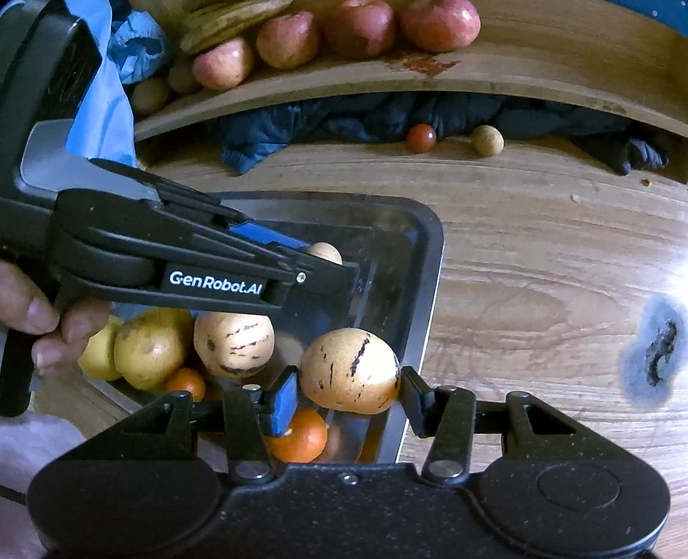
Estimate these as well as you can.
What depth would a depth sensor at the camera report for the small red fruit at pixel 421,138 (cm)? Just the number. 25.5
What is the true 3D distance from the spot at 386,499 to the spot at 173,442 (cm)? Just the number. 4.6
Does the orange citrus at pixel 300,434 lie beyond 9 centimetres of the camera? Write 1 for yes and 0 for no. 1
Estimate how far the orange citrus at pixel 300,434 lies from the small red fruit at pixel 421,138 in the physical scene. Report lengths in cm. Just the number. 24.0
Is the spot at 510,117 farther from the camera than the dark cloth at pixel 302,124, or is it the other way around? dark cloth at pixel 302,124
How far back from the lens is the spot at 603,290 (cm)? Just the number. 16.9
